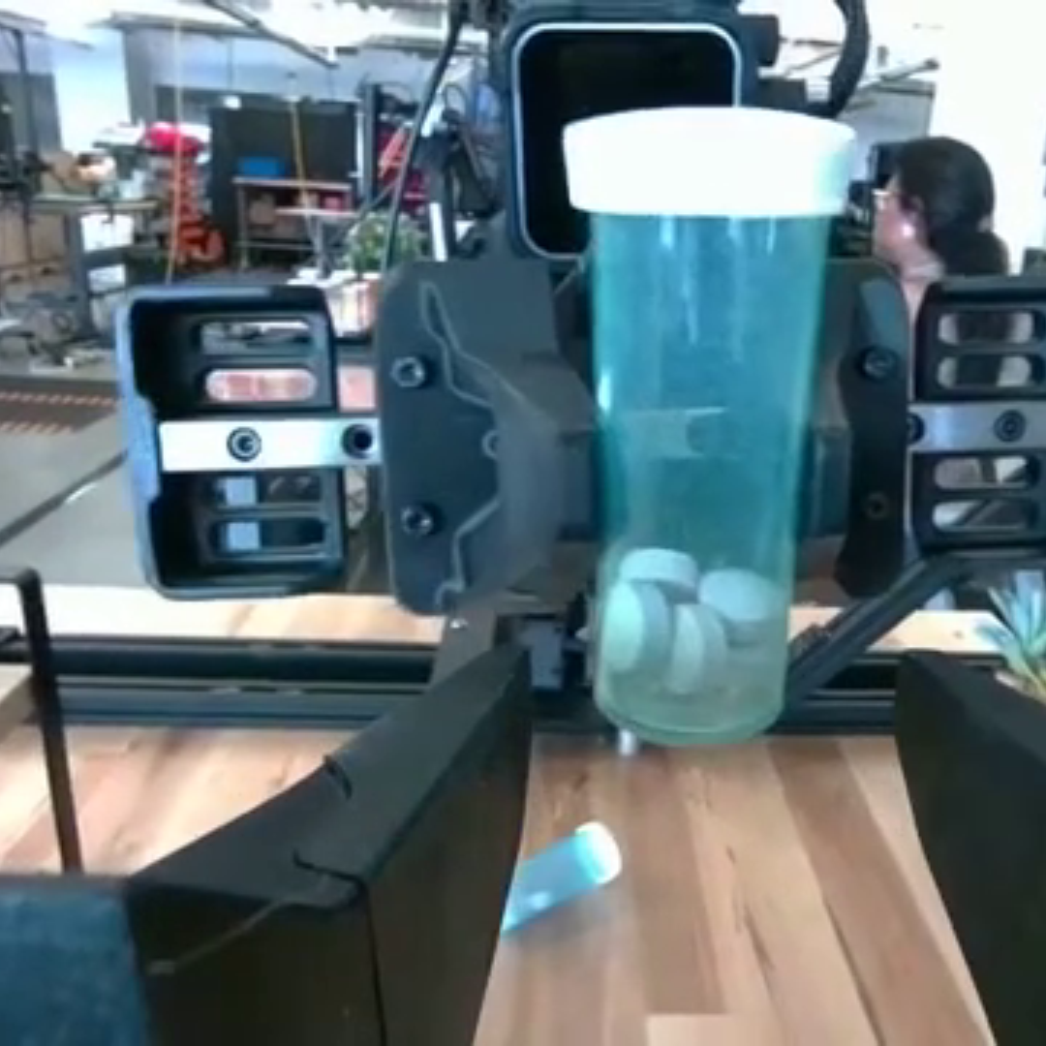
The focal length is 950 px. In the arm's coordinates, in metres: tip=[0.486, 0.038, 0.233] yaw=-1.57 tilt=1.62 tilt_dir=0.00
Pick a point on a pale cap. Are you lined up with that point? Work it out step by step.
Pale cap: pixel (707, 164)
Going straight down, the gripper lands at: (732, 695)
Gap right in the picture ≈ -0.007 m
Gap up in the picture ≈ -0.009 m (measured parallel to the ground, though from here the point appears above the landing spot)
Picture right, in the arm's axes = (cos(yaw), sin(yaw)) = (cos(-1.57), sin(-1.57)) = (0.001, -1.000)
Picture up, in the arm's axes = (-sin(yaw), cos(yaw)) = (1.000, 0.001)
Move = gap right × picture right + gap up × picture up = -0.007 × (0.001, -1.000) + (-0.009) × (1.000, 0.001) = (-0.009, 0.007) m
New position = tip + move = (0.486, 0.038) + (-0.009, 0.007) = (0.477, 0.045) m
Distance to move = √((-0.009)² + 0.007²) = 0.011 m
Lined up (within 0.02 m)? 0.011 < 0.02, so yes
